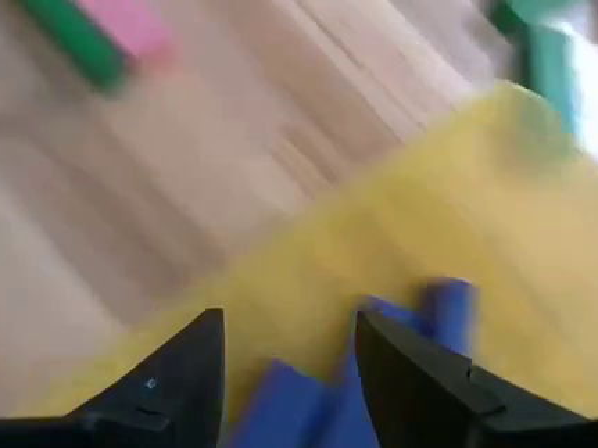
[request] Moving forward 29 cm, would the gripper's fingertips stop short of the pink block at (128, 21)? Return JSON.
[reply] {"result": false}
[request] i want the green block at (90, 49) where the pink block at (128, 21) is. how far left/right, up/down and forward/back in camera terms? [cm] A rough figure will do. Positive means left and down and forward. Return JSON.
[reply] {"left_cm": -1, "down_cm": -2, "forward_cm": 2}
